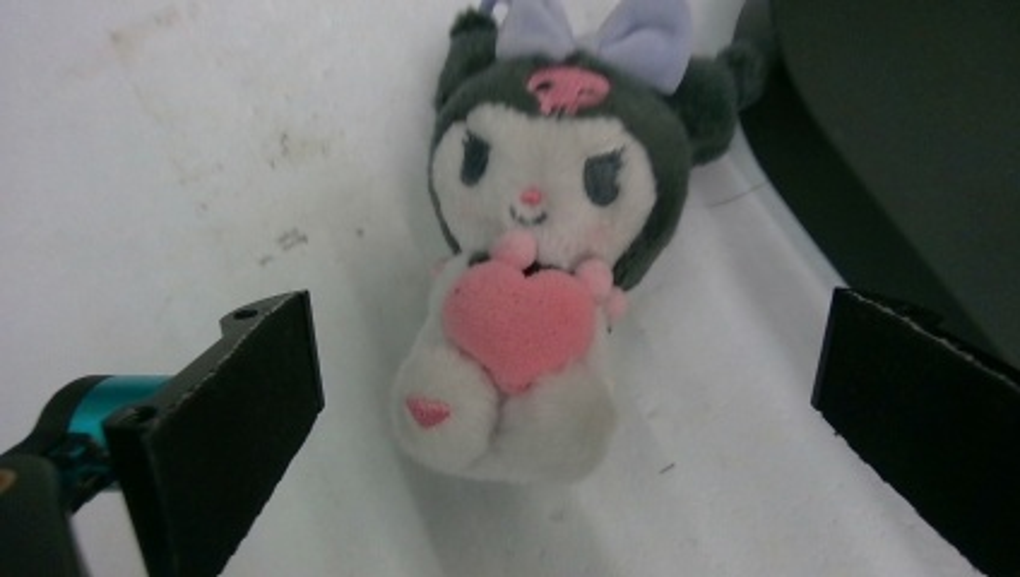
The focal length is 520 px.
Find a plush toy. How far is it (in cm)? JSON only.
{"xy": [578, 123], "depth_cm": 11.2}
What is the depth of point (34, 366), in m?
0.149
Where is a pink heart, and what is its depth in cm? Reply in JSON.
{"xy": [518, 318], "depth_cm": 9.8}
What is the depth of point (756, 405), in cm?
14.8
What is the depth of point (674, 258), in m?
0.159
